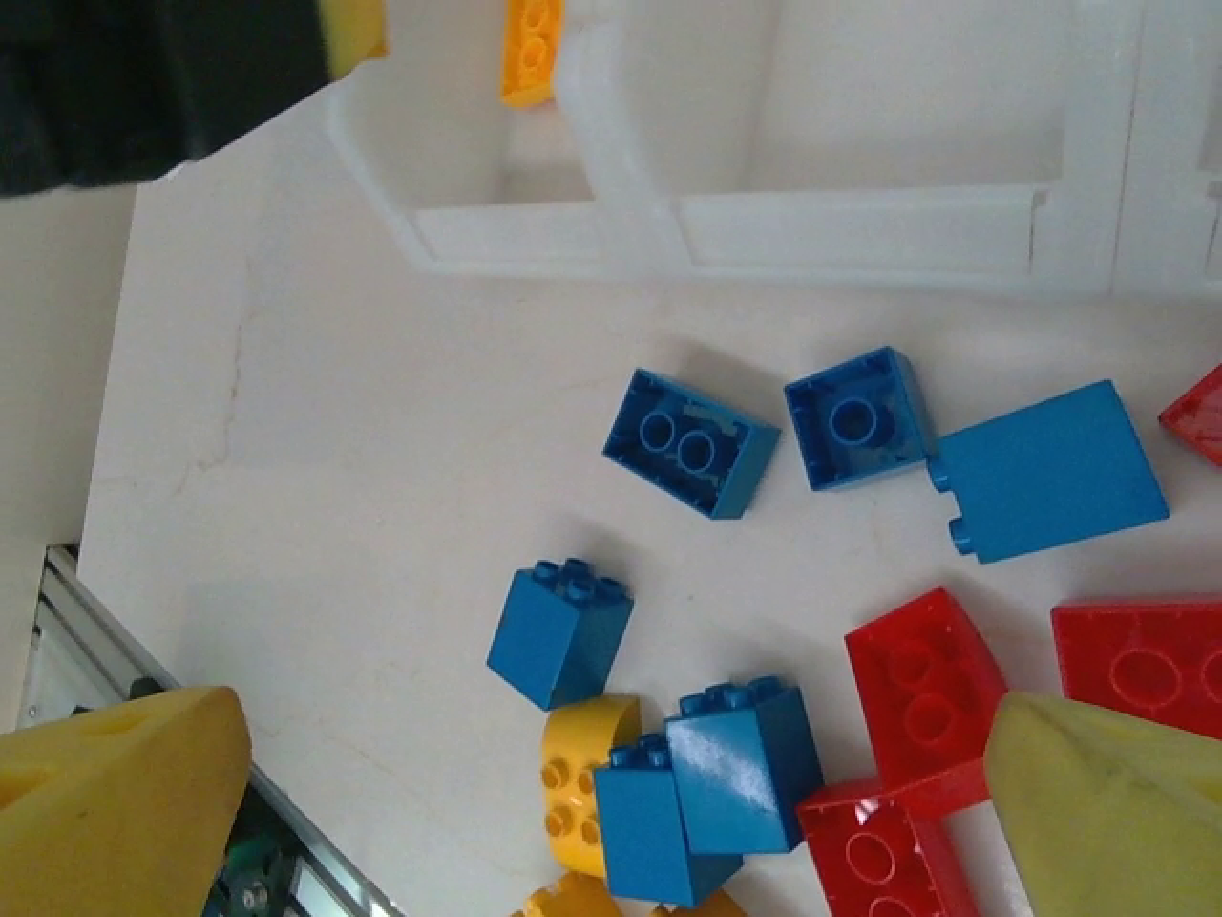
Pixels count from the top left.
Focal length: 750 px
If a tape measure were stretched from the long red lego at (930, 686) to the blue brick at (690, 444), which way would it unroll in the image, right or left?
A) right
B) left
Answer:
B
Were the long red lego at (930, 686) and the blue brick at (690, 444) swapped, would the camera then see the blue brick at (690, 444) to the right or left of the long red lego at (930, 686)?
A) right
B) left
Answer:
A
